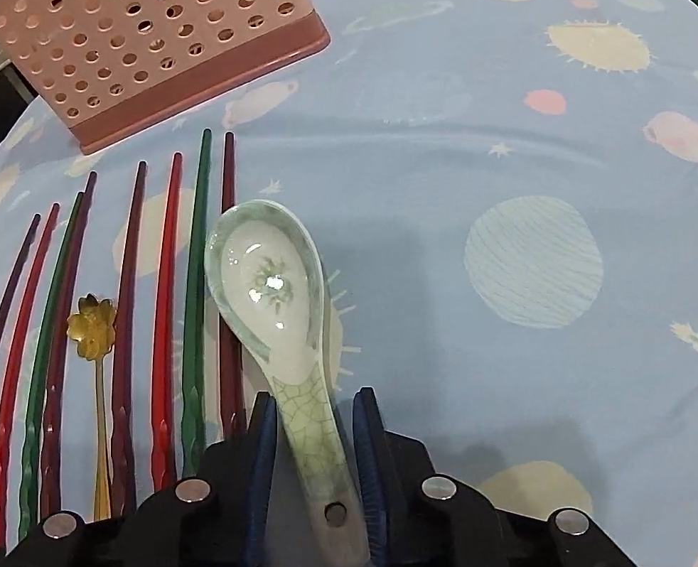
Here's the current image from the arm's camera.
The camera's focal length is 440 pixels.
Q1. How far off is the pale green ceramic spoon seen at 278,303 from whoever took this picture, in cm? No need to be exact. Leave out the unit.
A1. 14

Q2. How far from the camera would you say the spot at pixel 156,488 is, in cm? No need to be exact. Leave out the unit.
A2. 12

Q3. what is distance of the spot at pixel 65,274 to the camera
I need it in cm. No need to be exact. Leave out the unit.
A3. 19

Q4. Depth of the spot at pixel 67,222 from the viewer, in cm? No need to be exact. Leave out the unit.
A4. 22

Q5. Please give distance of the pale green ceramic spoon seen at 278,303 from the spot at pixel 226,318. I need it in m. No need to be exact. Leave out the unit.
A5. 0.02

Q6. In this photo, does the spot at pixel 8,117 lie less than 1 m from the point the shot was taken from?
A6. yes

